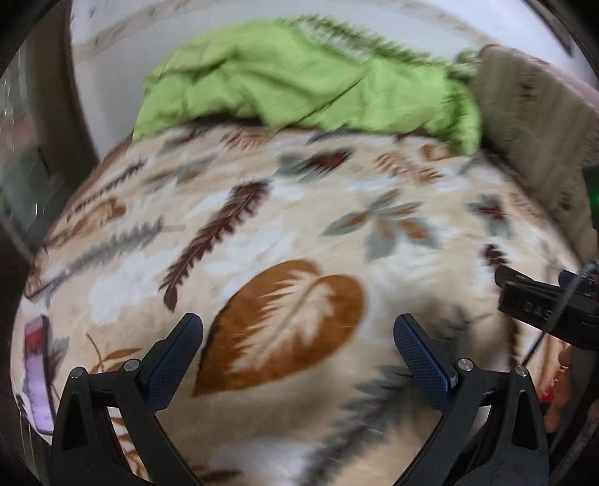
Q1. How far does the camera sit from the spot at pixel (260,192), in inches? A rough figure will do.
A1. 13

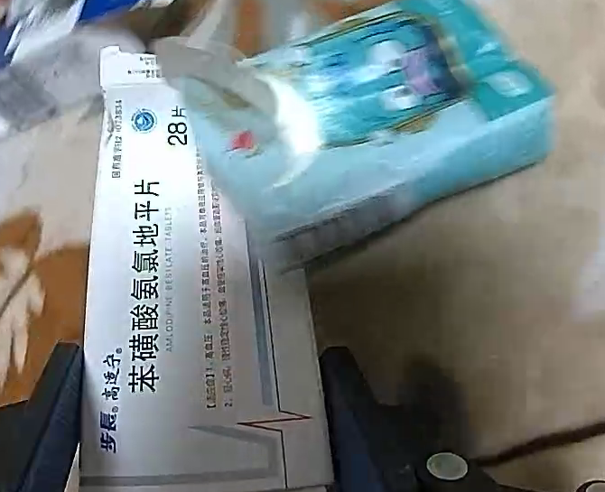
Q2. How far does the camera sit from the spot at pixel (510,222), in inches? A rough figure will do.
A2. 5

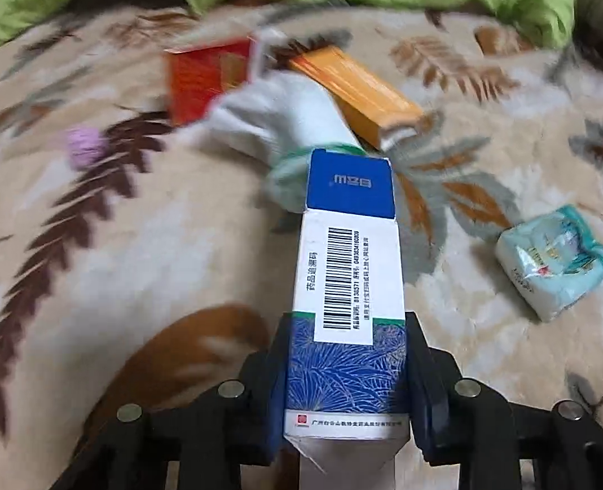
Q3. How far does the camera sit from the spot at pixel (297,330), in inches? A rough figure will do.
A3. 4

